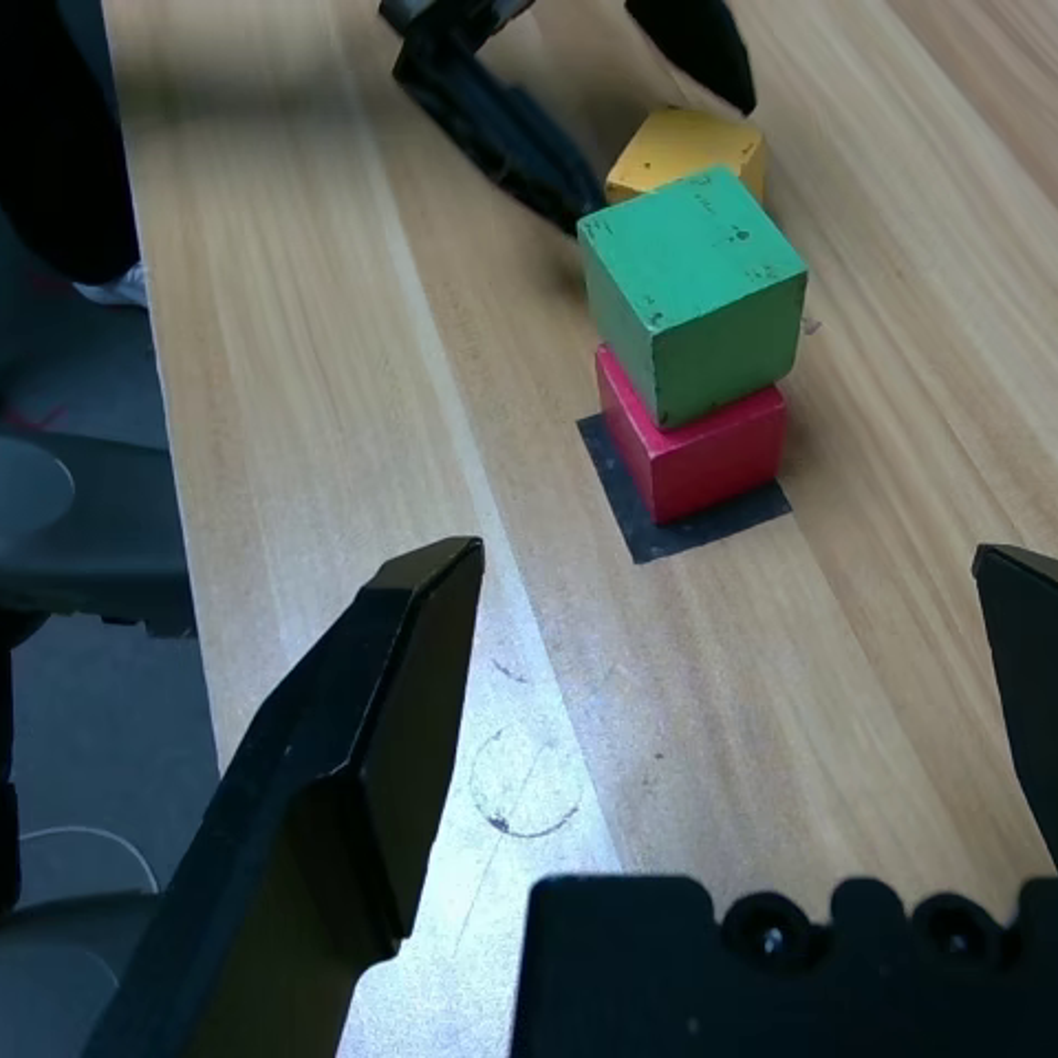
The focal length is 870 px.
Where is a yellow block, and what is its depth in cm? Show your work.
Pixel: (675, 144)
Endpoints: (619, 156), (765, 154)
Size in the image = sqrt((765 - 619)^2 + (156 - 154)^2) = 146 px
Real size: about 4.7 cm
Depth = focal length * real size / size in the image = 870 * 4.7 / 146 = 28.0 cm
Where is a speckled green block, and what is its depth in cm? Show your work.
Pixel: (695, 281)
Endpoints: (653, 193), (746, 393)
Size in the image = sqrt((746 - 653)^2 + (393 - 193)^2) = 221 px
Real size: about 5.5 cm
Depth = focal length * real size / size in the image = 870 * 5.5 / 221 = 21.7 cm
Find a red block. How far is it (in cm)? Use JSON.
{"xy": [699, 463], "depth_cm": 24.0}
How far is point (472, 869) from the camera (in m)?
0.217
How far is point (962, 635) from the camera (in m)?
0.237
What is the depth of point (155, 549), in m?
0.441
